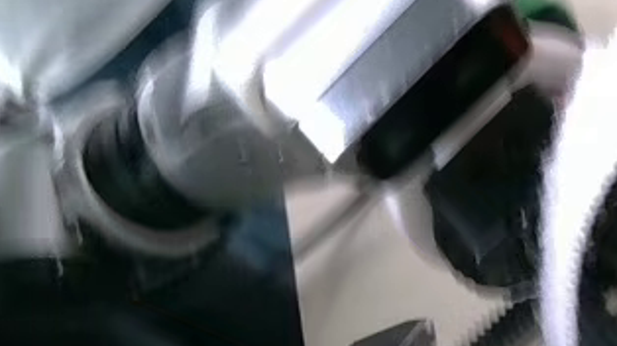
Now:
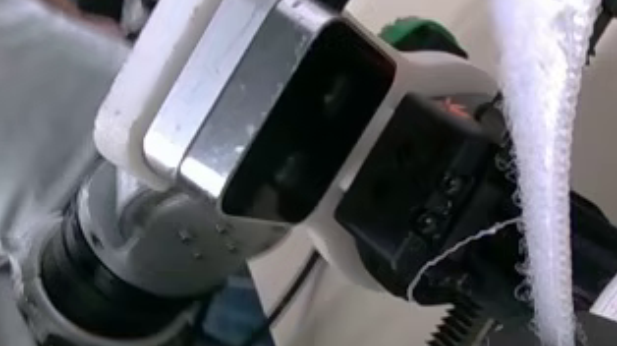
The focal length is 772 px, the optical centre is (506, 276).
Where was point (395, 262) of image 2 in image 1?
[481, 253]
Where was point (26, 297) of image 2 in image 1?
[64, 173]
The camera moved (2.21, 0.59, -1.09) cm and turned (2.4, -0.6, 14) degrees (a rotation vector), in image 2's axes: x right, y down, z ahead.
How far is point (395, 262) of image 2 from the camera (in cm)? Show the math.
Match in image 1: (481, 253)
Lens distortion: small
Without the rotation = (481, 253) rotated by (-2.4, 0.6, -14) degrees = (488, 291)
Parallax in x = 488 - 395 = 93 px
Pixels from centre = 488 - 506 = -18 px
Depth = (focal length * move right - pixels from centre * move ahead) / parallax = (772 * 2.21 - (-18) * (-1.09)) / 93 = (1706.12 - 19.62) / 93 = 1686.5 / 93 = 18.1 cm
